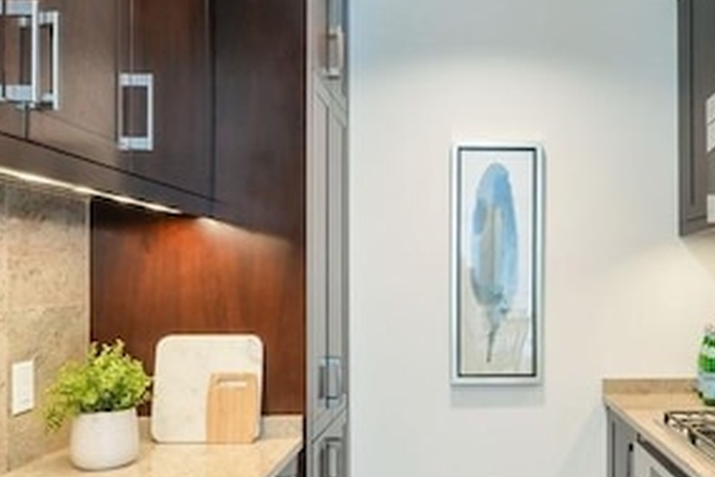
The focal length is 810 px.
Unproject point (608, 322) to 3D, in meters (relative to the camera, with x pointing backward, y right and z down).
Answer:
(-3.16, 1.03, 0.34)

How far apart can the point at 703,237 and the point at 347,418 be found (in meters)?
1.60

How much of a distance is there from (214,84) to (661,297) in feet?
6.21

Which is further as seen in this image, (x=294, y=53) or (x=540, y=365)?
(x=540, y=365)

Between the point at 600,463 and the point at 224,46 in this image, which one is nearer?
the point at 224,46

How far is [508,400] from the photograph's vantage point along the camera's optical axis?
125 inches

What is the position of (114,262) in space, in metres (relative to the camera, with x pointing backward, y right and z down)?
(-2.49, -0.69, 0.08)

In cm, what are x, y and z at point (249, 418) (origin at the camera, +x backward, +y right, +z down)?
(-229, -29, 50)

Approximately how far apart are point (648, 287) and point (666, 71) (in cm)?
89

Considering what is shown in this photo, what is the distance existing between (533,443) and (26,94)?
7.87 feet

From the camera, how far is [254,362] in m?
2.38

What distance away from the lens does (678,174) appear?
315 cm

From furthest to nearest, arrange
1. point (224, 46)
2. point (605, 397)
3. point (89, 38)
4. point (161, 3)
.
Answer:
point (605, 397)
point (224, 46)
point (161, 3)
point (89, 38)

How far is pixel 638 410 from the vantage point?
2801mm

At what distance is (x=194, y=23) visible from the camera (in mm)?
2333

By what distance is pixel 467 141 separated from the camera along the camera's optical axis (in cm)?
324

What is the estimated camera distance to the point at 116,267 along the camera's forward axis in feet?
8.17

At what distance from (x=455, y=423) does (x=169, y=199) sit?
1642mm

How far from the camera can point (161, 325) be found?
246 centimetres

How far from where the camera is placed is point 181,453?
2.21 m

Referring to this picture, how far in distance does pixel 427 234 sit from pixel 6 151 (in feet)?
6.73

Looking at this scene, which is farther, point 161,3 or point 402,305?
point 402,305

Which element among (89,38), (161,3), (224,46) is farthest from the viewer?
(224,46)
